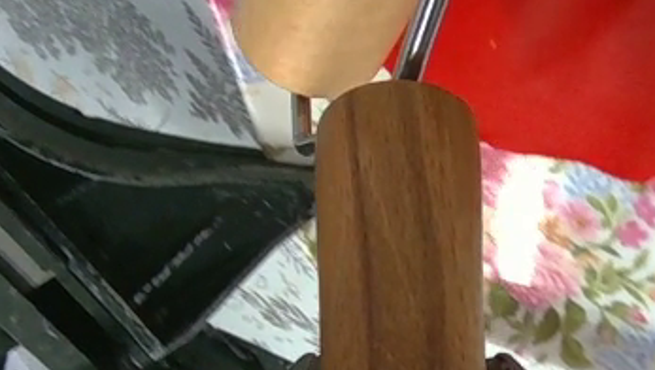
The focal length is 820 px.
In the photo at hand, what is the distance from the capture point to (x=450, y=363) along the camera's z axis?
11.9 centimetres

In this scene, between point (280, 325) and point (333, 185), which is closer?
point (333, 185)

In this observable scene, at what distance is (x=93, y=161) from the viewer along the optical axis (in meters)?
0.236

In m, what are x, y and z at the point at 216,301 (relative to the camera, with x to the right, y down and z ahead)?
(-0.036, 0.039, 0.275)

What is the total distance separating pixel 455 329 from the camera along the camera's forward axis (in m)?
0.122

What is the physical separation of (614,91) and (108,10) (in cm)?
20.6

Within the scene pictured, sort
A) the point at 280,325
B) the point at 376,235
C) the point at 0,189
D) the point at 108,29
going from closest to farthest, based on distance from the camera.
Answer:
1. the point at 376,235
2. the point at 0,189
3. the point at 108,29
4. the point at 280,325

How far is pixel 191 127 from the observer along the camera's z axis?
0.340 m

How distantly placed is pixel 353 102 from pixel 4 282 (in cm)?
13.1

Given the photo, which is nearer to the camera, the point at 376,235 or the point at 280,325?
the point at 376,235

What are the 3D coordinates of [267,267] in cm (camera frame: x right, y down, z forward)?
(-2.6, 3.8, 37.2)

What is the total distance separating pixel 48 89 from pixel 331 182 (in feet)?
0.986

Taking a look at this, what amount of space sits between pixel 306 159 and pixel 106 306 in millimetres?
82

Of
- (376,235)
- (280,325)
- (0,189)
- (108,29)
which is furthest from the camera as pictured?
(280,325)

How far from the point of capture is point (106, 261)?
24.9 cm

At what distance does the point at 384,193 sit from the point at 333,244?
1.2 cm

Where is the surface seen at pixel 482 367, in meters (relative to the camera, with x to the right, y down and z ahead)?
(0.024, 0.028, 0.124)

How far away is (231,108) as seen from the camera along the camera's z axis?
0.313m

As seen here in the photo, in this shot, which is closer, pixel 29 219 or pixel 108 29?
pixel 29 219

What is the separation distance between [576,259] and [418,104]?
121mm

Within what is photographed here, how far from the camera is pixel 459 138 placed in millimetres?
137

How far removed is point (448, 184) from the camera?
5.21 inches

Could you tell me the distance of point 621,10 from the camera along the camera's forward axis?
17.9cm
